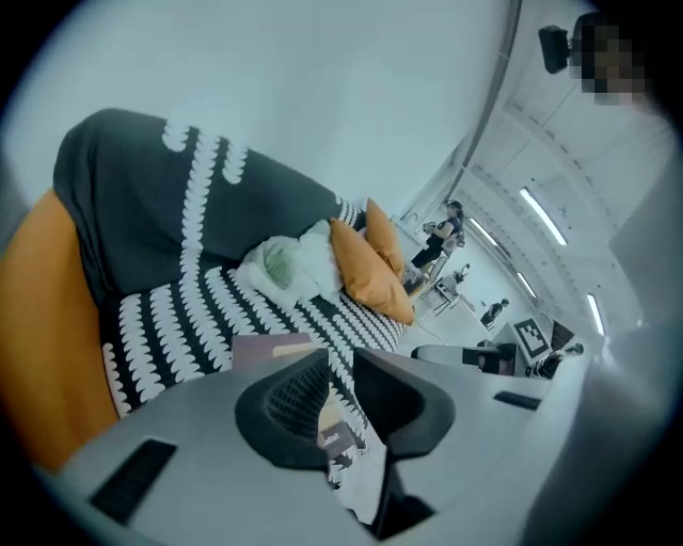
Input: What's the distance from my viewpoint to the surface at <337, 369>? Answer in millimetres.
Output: 360
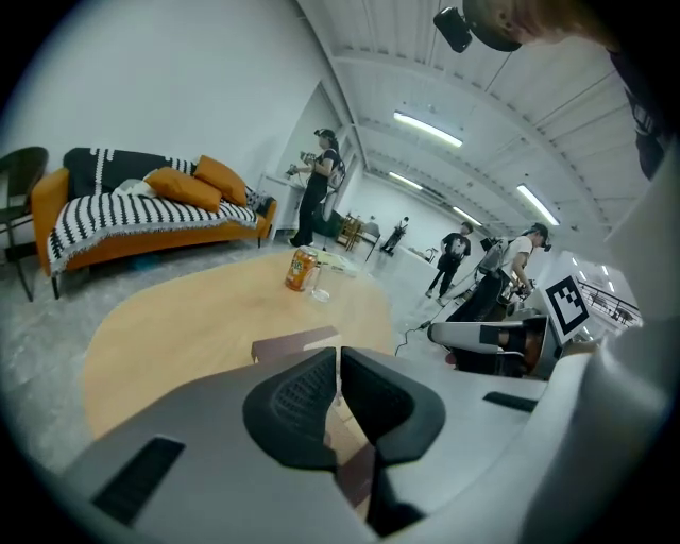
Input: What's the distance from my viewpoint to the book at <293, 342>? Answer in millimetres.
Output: 252
